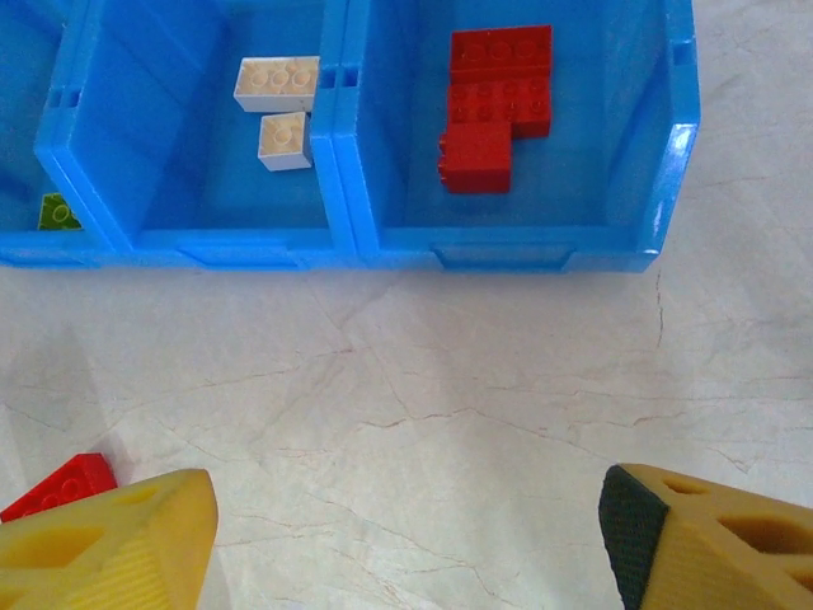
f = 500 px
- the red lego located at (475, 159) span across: 4.1 cm
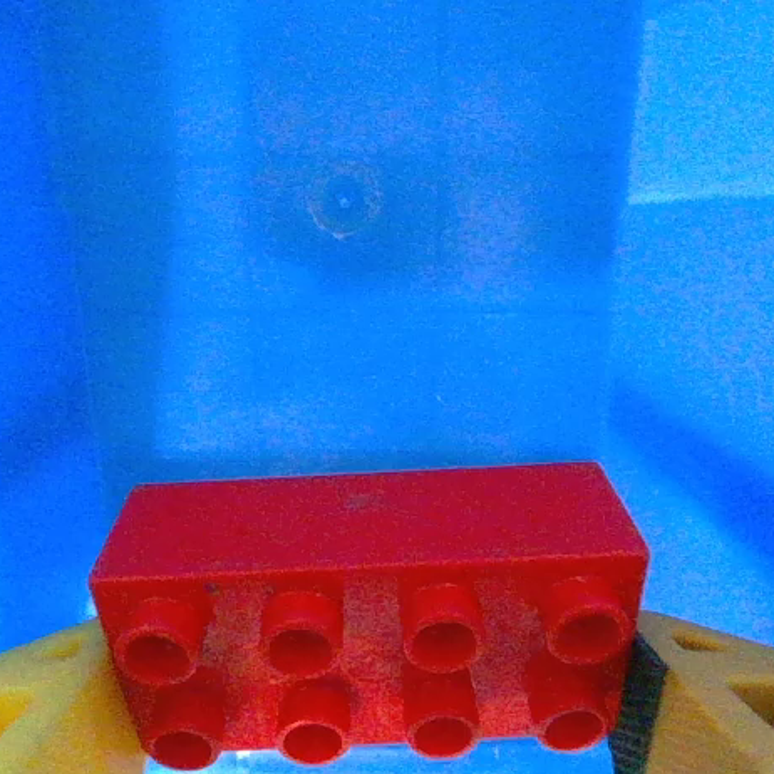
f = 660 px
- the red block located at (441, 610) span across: 3.5 cm
